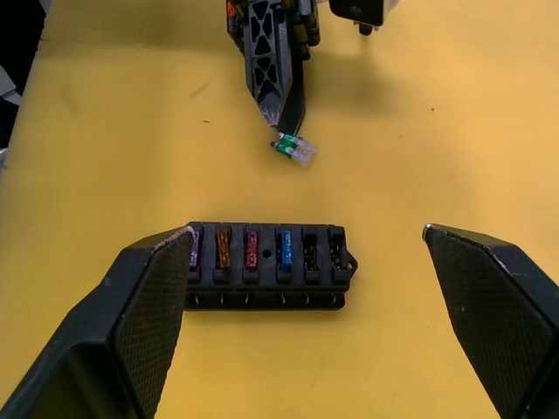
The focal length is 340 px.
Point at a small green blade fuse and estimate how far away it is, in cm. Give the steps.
Location: (292, 146)
Endpoints: (279, 139), (311, 157)
Size in pixels = √((311 - 279)² + (157 - 139)²) = 37 px
Actual size ≈ 2.5 cm
Distance from the camera = focal length × actual size / size in pixels = 340 × 2.5 / 37 = 23.0 cm
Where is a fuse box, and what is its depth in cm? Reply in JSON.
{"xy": [247, 266], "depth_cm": 16.9}
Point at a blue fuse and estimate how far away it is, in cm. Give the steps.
Location: (286, 235)
Endpoints: (286, 230), (286, 271)
Size in pixels = 271 - 230 = 41 px
Actual size ≈ 2.1 cm
Distance from the camera = focal length × actual size / size in pixels = 340 × 2.1 / 41 = 17.4 cm
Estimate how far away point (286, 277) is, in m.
0.171
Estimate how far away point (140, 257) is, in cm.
7.3
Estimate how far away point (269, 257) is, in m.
0.179
